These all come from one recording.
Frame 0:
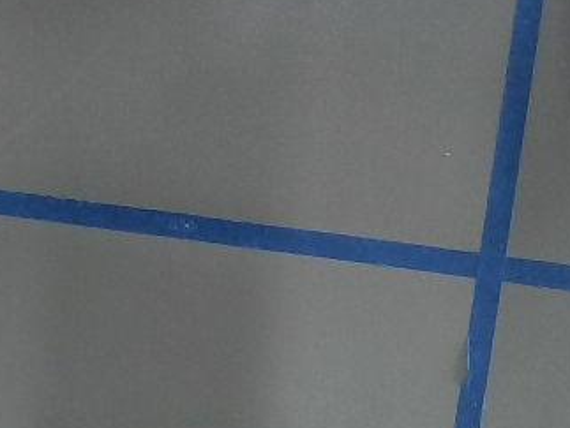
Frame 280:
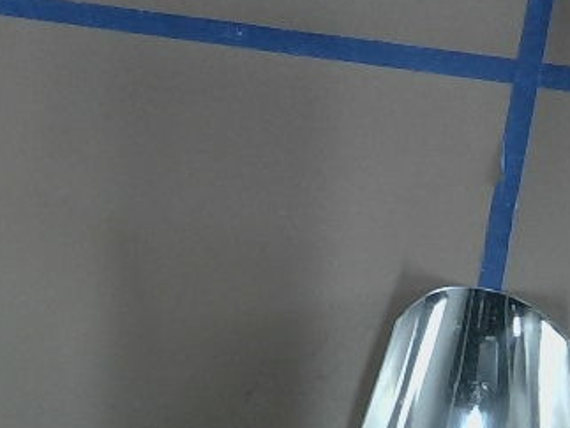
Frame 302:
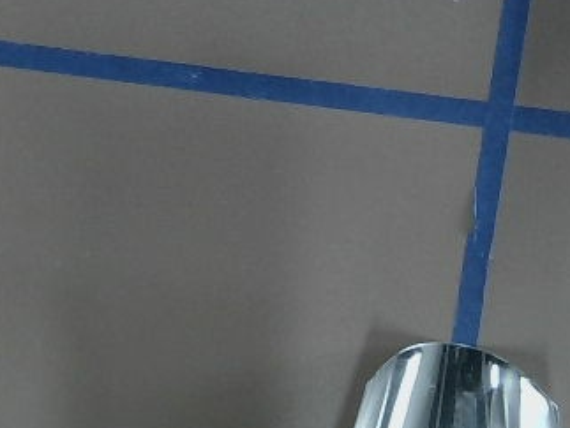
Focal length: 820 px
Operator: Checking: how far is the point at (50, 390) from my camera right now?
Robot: 33.3 cm
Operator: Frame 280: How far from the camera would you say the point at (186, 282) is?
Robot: 35.4 cm
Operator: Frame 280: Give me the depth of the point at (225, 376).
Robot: 35.5 cm
